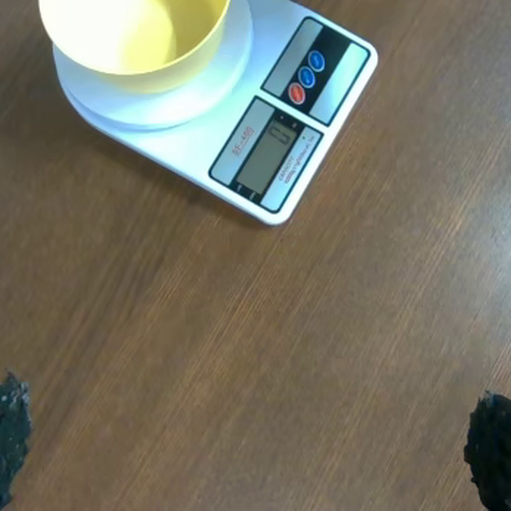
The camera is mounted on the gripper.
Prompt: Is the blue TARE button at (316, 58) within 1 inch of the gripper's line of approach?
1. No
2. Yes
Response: 1. No

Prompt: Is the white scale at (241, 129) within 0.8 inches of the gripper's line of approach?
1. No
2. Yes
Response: 2. Yes

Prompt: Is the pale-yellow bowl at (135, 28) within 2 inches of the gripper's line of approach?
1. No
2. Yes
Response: 1. No

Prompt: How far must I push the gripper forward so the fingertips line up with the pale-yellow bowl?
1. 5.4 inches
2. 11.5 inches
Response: 2. 11.5 inches

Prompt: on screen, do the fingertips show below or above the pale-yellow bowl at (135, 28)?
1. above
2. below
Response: 2. below

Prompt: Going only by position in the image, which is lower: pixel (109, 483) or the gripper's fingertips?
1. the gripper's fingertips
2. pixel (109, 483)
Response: 2. pixel (109, 483)

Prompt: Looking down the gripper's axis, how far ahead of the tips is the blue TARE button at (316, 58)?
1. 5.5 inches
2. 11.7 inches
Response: 2. 11.7 inches

